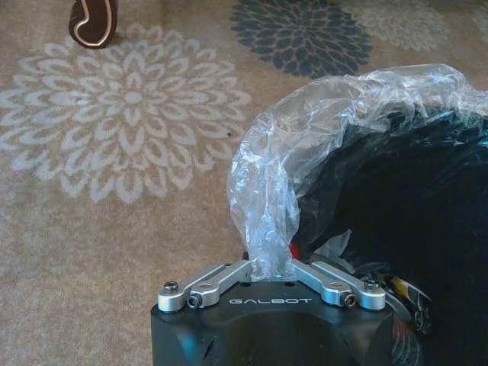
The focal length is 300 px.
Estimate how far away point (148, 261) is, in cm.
43.5
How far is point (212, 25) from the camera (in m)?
0.723
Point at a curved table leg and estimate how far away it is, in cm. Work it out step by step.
Position in the image: (92, 21)
Opposite edges: (69, 24), (116, 24)
Size in the image = 116 - 69 = 47 px
True size ≈ 8.8 cm
Distance = focal length · true size / size in the image = 300 · 8.8 / 47 = 56.2 cm
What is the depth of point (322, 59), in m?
0.729
